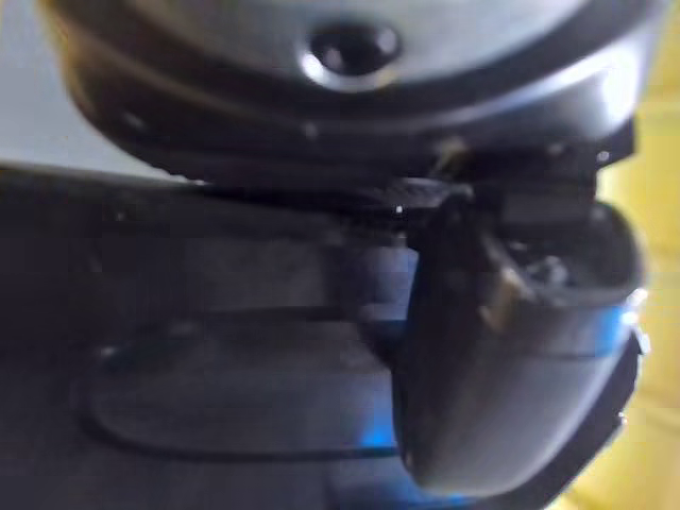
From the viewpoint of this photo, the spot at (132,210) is 2.7 inches away.
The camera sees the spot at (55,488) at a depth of 3.0 inches.
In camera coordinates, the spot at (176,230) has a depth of 2.8 inches.
